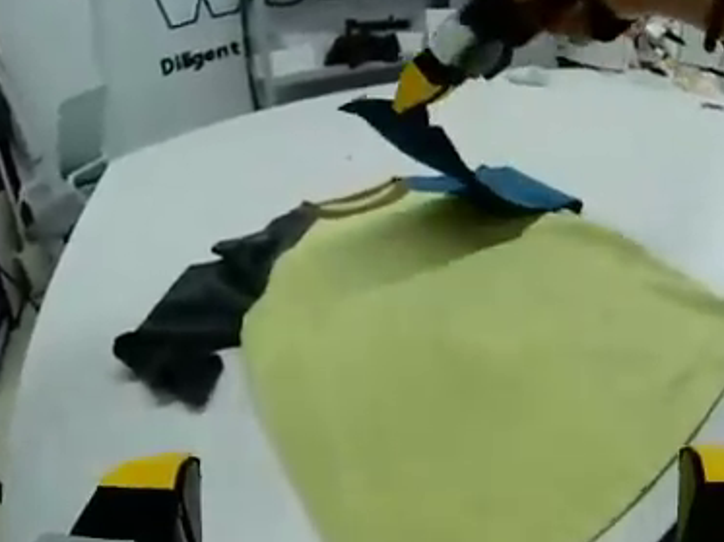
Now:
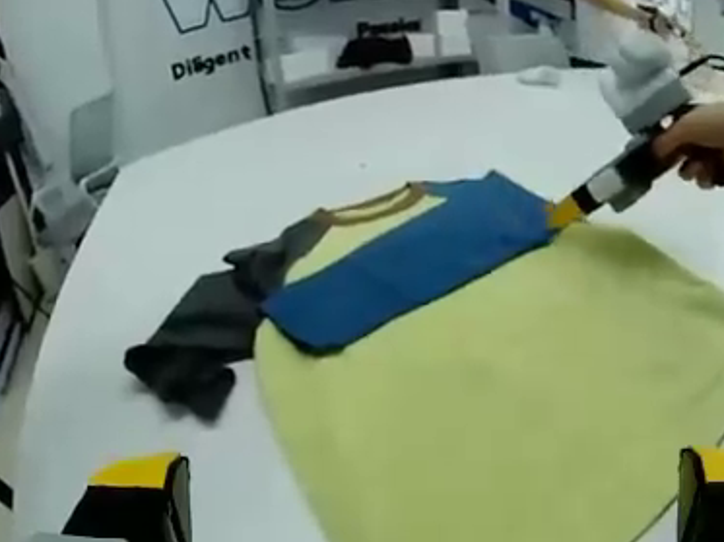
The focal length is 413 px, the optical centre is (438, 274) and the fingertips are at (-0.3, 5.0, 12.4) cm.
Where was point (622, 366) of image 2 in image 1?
[600, 353]
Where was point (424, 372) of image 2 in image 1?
[407, 357]
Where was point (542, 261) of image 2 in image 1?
[523, 251]
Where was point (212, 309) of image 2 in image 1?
[200, 299]
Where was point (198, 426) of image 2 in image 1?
[186, 411]
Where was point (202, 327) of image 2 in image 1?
[190, 316]
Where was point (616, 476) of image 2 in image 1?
[594, 461]
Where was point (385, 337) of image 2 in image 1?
[370, 323]
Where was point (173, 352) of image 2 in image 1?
[162, 340]
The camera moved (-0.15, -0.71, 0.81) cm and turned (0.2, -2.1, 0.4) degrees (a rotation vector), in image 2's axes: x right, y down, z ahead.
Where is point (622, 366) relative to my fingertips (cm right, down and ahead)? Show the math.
In image 1: (600, 353)
Lens distortion: too large to triangulate
Depth by eye ≈ 26.0 cm
Right of the camera ≈ 12.7 cm
Down from the camera ≈ 6.3 cm
Offset = (right, down, depth) - fingertips = (12.7, 6.3, 26.0) - (-0.3, 5.0, 12.4) = (13.0, 1.3, 13.6) cm
Would closing now pinch that exact spot? no
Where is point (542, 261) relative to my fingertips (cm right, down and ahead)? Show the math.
In image 1: (523, 251)
Lens distortion: small
Corrected for the turn = (523, 251) rotated by (-0.2, 2.1, -0.4) degrees = (539, 252)
Disparity in y = 252 - 261 = -9 px, too small to triangulate
Depth by eye ≈ 36.6 cm
Right of the camera ≈ 9.4 cm
Down from the camera ≈ -1.2 cm
Offset = (right, down, depth) - fingertips = (9.4, -1.2, 36.6) - (-0.3, 5.0, 12.4) = (9.7, -6.2, 24.2) cm
Would closing now pinch that exact spot? no
